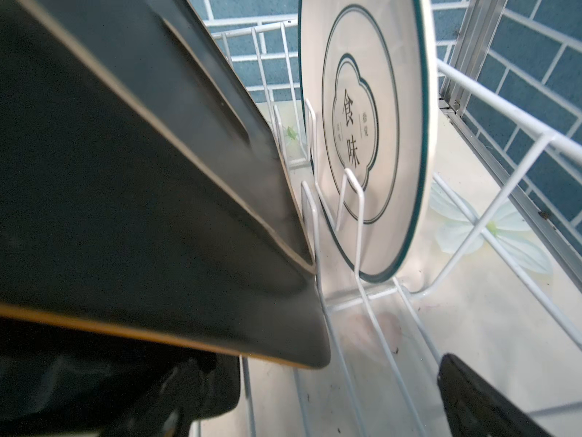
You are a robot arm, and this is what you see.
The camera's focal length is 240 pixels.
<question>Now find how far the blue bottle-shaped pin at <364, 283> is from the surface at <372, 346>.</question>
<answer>Not in view</answer>
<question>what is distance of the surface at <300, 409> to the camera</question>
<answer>Approximately 138 millimeters</answer>
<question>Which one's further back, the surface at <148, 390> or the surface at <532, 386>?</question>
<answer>The surface at <532, 386></answer>
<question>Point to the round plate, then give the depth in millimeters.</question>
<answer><371, 132>, 132 millimeters</answer>
